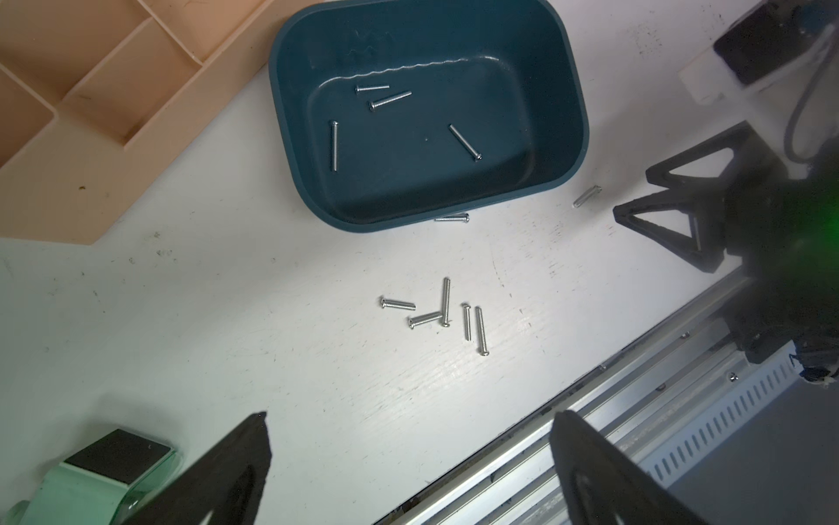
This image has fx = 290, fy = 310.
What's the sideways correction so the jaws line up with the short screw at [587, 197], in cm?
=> right 18.6 centimetres
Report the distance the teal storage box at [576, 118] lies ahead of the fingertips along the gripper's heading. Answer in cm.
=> 22.3 centimetres
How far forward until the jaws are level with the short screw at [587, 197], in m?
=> 0.249 metres
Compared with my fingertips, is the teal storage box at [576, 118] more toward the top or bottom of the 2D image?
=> top
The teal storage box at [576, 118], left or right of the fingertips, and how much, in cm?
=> right 14.4 centimetres
